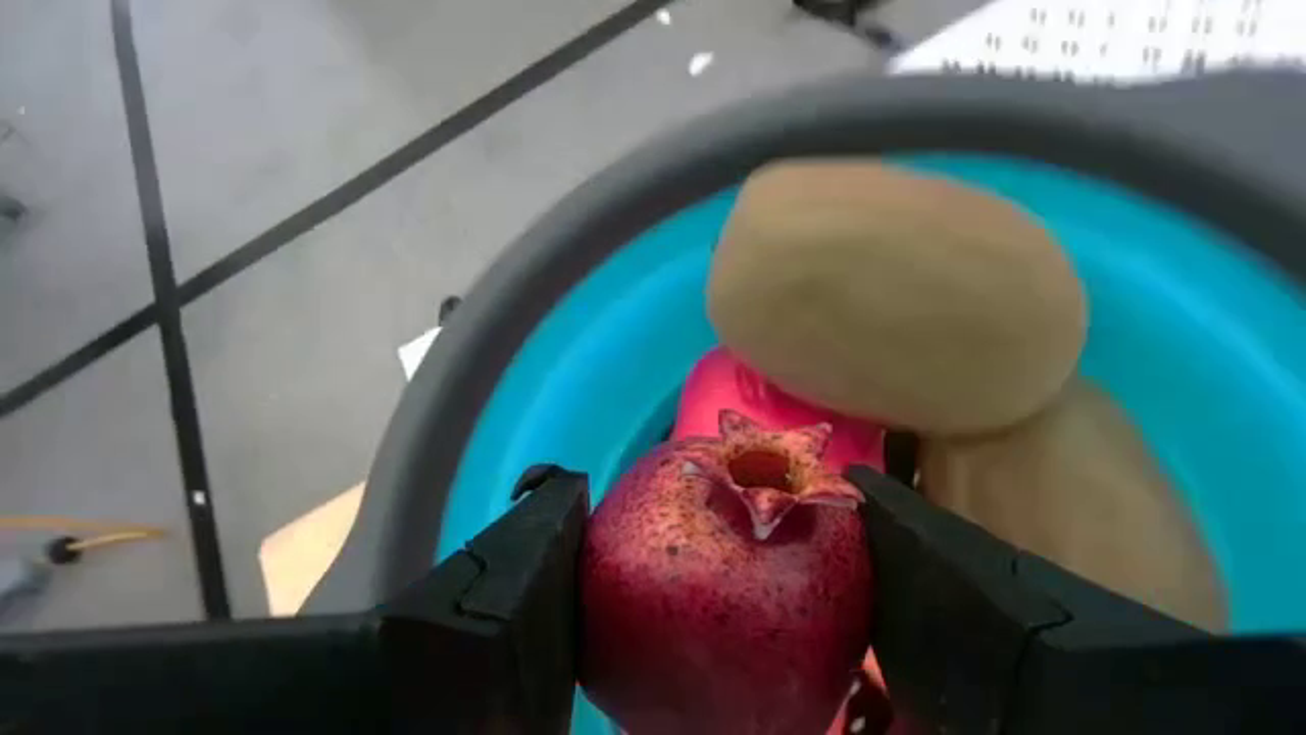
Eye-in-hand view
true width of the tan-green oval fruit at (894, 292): 2 inches
